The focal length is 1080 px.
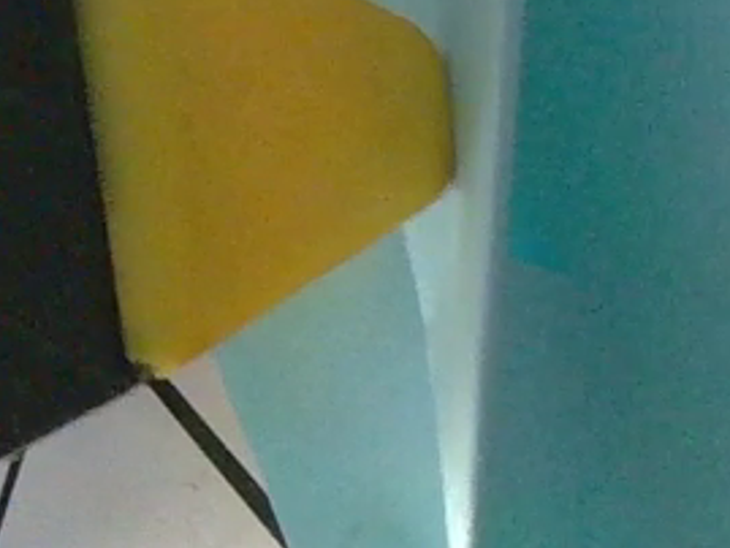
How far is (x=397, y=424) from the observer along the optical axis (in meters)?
0.131

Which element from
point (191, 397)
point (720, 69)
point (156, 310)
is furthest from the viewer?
point (191, 397)

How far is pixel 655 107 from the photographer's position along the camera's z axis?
10.6 cm

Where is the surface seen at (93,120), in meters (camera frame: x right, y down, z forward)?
(-0.018, -0.010, 0.075)

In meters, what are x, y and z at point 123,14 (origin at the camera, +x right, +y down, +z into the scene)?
(-0.016, -0.017, 0.075)

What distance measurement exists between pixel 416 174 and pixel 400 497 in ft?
0.157

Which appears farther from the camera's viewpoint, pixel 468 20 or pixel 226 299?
pixel 468 20

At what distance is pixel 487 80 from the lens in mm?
120

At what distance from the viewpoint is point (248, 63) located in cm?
8.2

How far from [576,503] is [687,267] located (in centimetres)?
2.7

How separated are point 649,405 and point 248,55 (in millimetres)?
52

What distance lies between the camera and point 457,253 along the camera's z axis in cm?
12.1

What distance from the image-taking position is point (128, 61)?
75mm

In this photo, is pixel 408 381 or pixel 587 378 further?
pixel 408 381

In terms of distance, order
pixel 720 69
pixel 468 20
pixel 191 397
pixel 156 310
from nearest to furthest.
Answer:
1. pixel 156 310
2. pixel 720 69
3. pixel 468 20
4. pixel 191 397

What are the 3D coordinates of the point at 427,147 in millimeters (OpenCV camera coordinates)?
(6, -12, 99)

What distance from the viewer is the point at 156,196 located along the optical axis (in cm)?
7.6

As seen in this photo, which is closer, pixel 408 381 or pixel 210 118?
pixel 210 118

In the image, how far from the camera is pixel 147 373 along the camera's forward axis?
77 millimetres

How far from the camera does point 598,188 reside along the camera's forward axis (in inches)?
4.35

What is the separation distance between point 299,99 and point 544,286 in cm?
4.1

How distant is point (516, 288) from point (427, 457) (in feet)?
0.080
